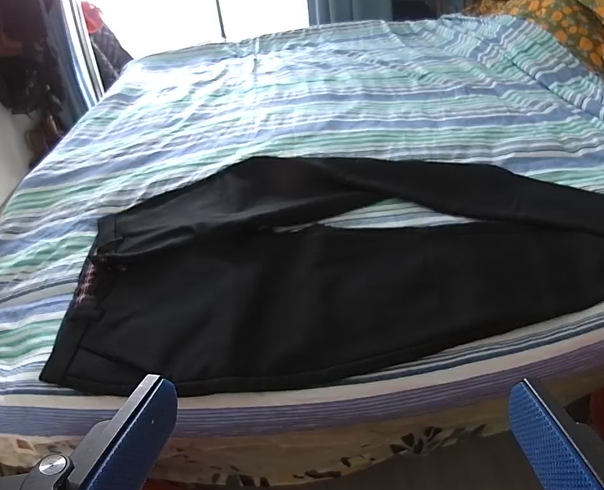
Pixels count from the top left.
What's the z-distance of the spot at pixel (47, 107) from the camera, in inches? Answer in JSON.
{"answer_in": 92.4}
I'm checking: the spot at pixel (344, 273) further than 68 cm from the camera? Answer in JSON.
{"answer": false}
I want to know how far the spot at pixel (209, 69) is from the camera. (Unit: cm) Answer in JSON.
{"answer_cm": 134.6}
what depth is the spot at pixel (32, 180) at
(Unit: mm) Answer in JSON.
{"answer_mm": 832}
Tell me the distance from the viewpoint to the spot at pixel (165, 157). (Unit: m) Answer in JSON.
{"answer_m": 0.827}
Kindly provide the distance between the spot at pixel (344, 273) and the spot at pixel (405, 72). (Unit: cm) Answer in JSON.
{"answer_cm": 87.7}
